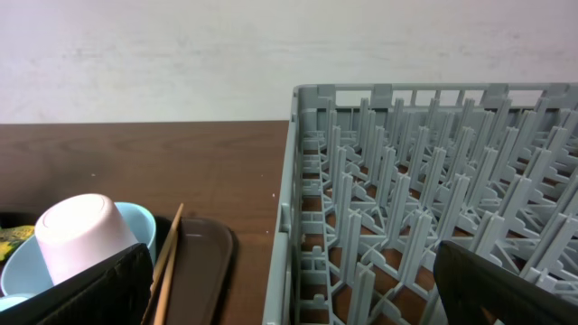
- Would the pale round cup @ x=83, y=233 survive a crop that discards everything to the right of the gripper?
- yes
- Which half of the photo could you skip when looking for the pale round cup, right or left?
- right
